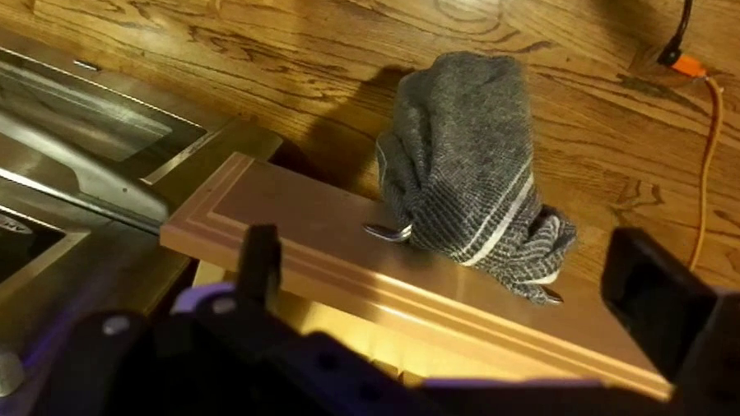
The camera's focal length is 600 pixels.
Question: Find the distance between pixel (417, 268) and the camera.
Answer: 34.2 cm.

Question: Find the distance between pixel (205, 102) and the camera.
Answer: 118.3 cm.

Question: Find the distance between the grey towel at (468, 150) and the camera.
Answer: 42.9 cm.

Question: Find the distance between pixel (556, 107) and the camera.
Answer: 117.4 cm.

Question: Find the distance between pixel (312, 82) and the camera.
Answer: 116.1 cm.

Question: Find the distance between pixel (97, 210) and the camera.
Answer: 62.0 cm.

